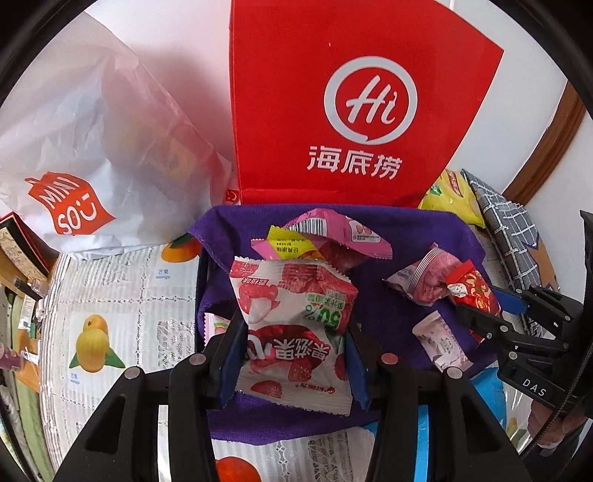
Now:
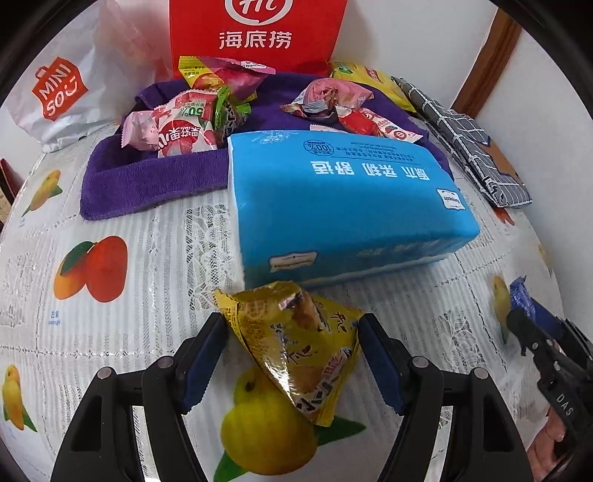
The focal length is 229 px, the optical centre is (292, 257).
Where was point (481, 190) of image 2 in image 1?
[525, 328]
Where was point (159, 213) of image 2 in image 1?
[283, 443]
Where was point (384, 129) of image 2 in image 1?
hidden
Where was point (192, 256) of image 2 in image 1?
[320, 475]
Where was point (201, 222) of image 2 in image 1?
[324, 451]
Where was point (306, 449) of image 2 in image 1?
out of view
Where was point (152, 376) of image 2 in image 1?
on the gripper
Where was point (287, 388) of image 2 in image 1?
out of view
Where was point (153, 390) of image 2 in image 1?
on the gripper
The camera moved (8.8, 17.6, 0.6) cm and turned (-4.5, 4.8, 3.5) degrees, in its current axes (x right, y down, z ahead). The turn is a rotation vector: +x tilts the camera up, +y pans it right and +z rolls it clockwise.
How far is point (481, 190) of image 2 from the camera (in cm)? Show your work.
Match in image 1: (525, 328)
Lens distortion: too large to triangulate
Depth by eye ≈ 24.1 cm
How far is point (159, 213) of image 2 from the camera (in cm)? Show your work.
Match in image 1: (283, 443)
Lens distortion: too large to triangulate
Depth by eye ≈ 14.8 cm
